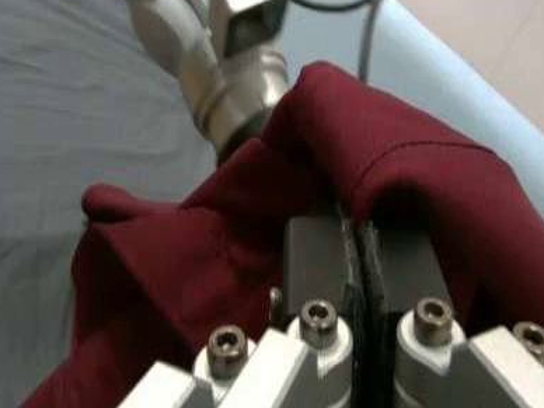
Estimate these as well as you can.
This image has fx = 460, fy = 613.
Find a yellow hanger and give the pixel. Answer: I don't see a yellow hanger.
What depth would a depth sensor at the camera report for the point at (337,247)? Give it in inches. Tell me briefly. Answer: Somewhere near 4.4 in.
